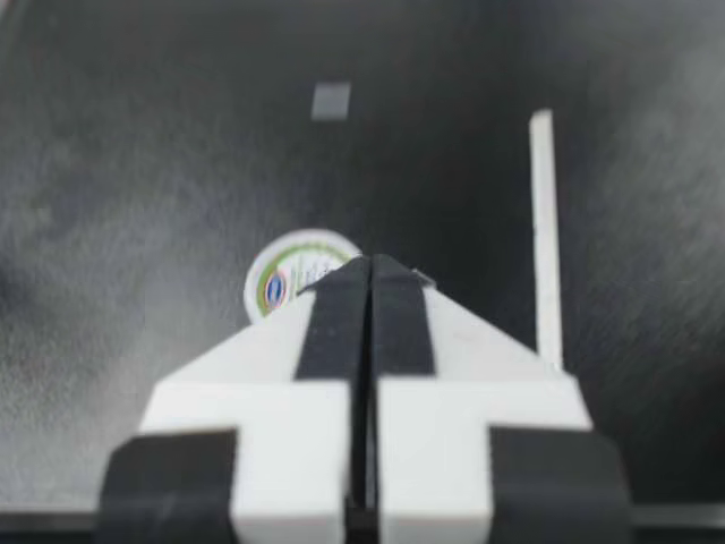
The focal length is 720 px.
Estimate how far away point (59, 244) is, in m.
0.354
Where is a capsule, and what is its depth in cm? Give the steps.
Position in the image: (289, 273)
Edge pixels: (244, 296), (338, 233)
Size in pixels = √((338 - 244)² + (296 - 233)²) = 113 px
Actual size ≈ 4.6 cm
Depth = focal length · actual size / size in pixels = 720 · 4.6 / 113 = 29.3 cm
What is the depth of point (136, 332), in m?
0.326
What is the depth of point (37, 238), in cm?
35.6
